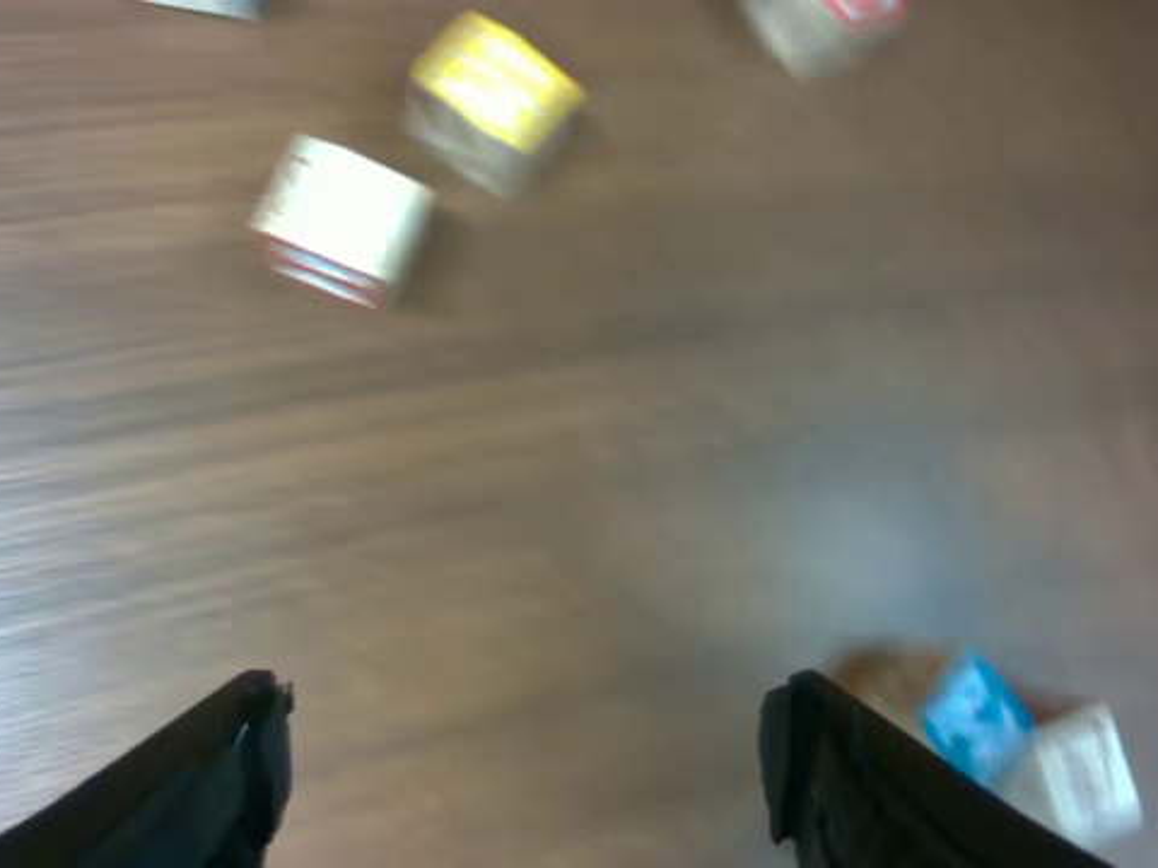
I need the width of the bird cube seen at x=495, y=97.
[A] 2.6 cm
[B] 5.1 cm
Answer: [B]
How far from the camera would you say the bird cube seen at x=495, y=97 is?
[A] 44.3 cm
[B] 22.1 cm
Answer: [B]
